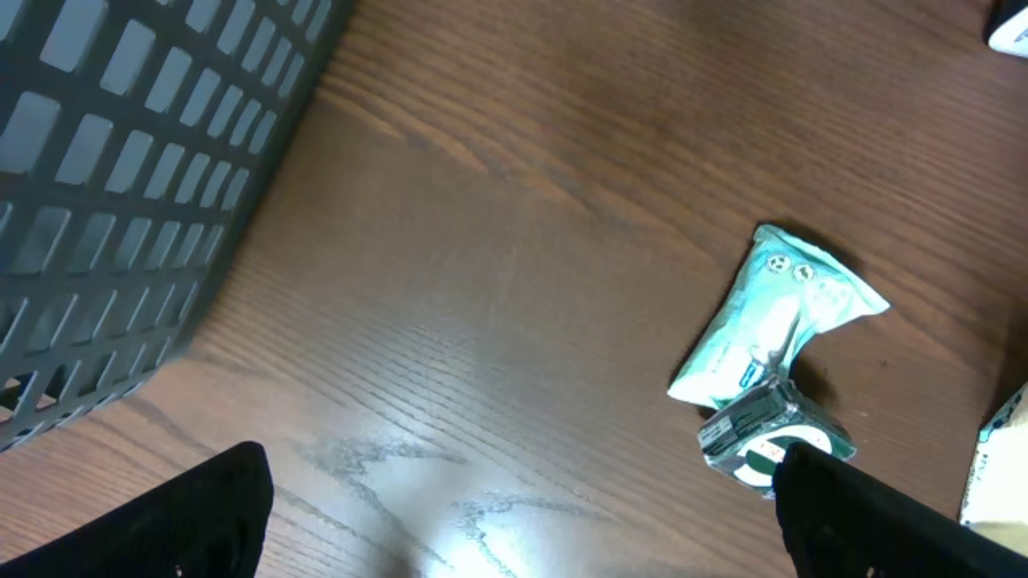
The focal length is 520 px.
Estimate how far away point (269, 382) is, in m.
0.345
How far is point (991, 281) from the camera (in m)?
0.337
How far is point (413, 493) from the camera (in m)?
0.346
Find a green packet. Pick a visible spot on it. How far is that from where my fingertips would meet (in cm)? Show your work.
Where the fingertips would meet: pixel (512, 475), depth ≈ 9.5 cm
Green packet: pixel (773, 418), depth ≈ 28.9 cm
Ahead = object depth - fingertip depth = 28.9 - 9.5 = 19.4 cm
Right of the fingertips ≈ 14.4 cm
Down from the fingertips ≈ 3.7 cm
Total distance = √(ahead² + right² + down²) = √(19.4² + 14.4² + 3.7²) = 24.4 cm
